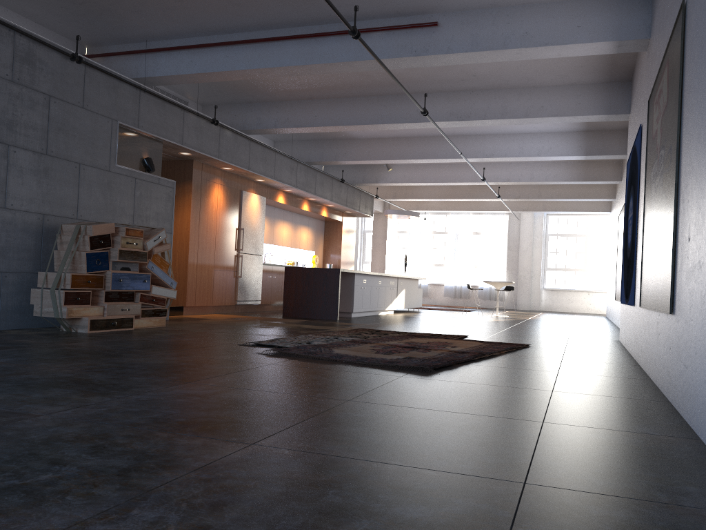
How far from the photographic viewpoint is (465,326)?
36.8 feet

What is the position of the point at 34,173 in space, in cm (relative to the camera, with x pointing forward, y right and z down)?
(700, -396, -120)

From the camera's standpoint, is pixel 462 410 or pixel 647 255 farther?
pixel 647 255

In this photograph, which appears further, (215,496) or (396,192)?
(396,192)

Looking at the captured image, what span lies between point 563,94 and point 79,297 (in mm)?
7521

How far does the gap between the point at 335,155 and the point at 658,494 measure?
12.5 meters

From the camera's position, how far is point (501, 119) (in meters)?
9.92

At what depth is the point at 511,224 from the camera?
23898 millimetres

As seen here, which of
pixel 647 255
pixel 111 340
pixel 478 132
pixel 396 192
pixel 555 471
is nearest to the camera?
pixel 555 471

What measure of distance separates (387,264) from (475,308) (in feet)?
11.8

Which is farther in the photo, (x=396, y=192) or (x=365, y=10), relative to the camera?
(x=396, y=192)

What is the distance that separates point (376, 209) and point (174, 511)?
2029 centimetres

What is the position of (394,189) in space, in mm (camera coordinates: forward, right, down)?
(19569, 501, -2848)

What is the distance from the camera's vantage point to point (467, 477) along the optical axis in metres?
2.21

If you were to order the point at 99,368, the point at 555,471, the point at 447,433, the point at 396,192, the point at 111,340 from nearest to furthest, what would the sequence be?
the point at 555,471, the point at 447,433, the point at 99,368, the point at 111,340, the point at 396,192

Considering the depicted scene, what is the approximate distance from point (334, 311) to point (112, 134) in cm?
492

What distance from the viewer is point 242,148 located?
1121cm

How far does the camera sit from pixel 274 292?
1365cm

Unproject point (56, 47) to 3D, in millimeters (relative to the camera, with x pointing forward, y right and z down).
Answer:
(7105, -3751, -2679)

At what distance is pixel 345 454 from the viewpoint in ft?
8.01

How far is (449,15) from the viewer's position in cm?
727

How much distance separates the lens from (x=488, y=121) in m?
10.1

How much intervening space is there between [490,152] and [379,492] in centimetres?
1157
